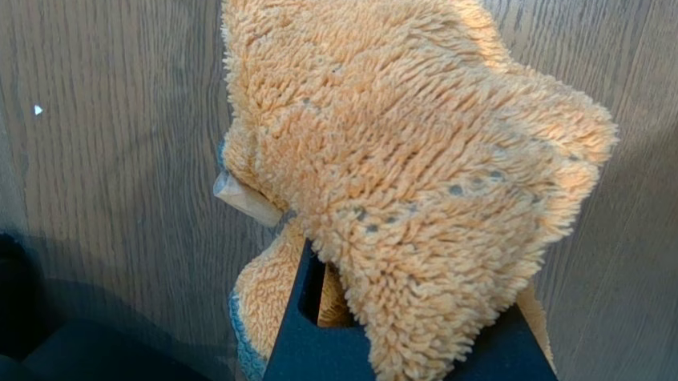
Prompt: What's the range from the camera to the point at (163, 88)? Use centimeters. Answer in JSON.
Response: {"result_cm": 41}

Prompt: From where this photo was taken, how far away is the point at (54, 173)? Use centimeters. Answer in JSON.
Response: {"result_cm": 45}

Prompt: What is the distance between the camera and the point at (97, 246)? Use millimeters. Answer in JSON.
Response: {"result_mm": 475}

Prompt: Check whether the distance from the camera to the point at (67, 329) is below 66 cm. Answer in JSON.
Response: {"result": true}

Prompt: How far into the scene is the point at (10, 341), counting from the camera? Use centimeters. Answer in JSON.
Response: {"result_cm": 45}

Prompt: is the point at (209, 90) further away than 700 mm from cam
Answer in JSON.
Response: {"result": false}

